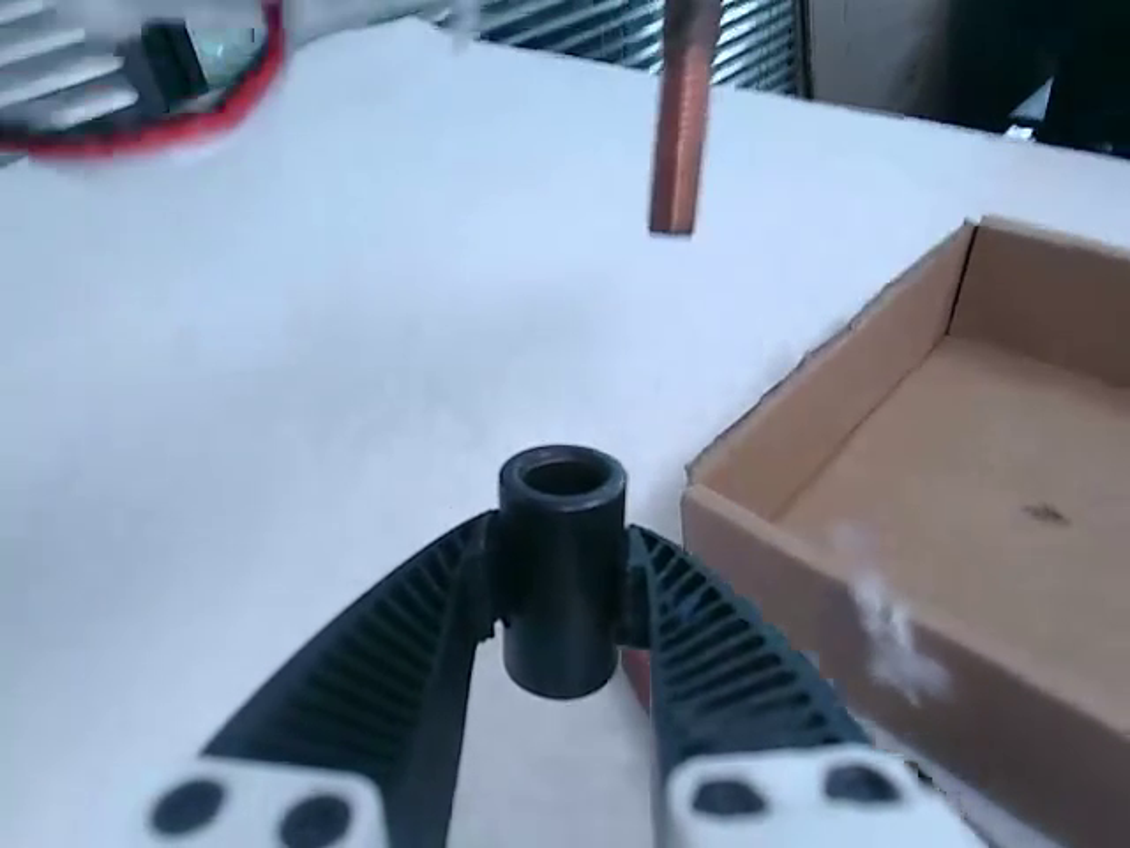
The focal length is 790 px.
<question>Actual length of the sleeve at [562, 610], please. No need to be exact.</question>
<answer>Probably 4 centimetres.</answer>
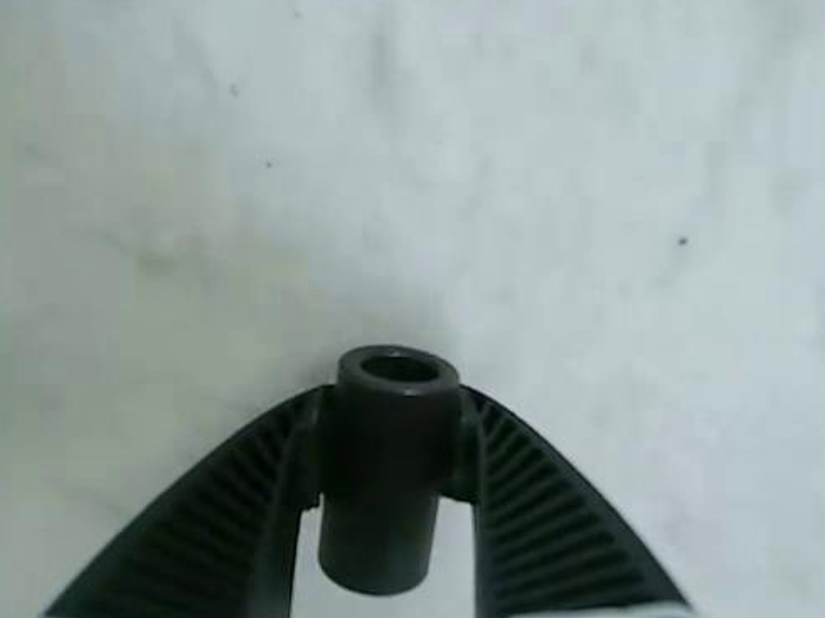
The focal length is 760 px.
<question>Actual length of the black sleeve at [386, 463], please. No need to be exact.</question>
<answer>Probably 4 centimetres.</answer>
